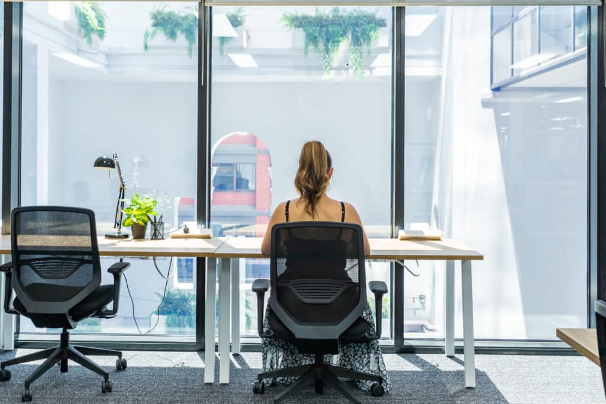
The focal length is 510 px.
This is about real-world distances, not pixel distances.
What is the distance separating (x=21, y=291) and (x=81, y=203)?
1156 millimetres

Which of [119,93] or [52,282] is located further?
[119,93]

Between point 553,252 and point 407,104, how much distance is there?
149 cm

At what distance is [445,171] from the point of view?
3648 millimetres

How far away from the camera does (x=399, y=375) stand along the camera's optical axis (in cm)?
308

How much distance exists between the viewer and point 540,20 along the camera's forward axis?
11.9 feet

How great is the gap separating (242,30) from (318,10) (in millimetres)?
563

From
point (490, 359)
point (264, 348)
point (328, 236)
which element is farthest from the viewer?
point (490, 359)

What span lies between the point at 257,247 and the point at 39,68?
2.15 metres

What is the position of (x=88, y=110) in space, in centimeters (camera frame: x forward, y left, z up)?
(369, 155, 66)

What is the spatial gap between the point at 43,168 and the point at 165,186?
35.4 inches

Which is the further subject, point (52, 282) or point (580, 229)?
point (580, 229)

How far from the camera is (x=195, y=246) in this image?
306 cm

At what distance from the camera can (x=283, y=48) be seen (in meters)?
3.68

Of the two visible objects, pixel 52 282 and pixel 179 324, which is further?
pixel 179 324

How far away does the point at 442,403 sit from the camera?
2658mm

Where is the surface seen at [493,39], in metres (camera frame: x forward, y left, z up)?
(3.63, -1.36, 1.16)

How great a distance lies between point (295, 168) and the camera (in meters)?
3.70

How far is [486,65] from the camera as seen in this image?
11.9 feet

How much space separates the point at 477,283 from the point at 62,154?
10.3 feet

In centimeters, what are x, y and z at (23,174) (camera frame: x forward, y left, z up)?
(371, 204, 20)

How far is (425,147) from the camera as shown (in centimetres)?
365

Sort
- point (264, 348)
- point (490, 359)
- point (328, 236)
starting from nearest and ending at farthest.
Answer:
point (328, 236)
point (264, 348)
point (490, 359)
